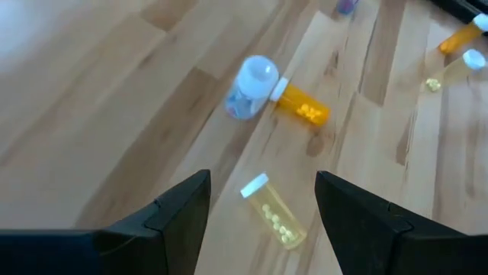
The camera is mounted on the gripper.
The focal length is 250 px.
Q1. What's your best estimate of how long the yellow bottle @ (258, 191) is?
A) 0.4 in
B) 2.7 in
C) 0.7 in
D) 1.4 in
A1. B

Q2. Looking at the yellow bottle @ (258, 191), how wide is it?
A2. 1.0 in.

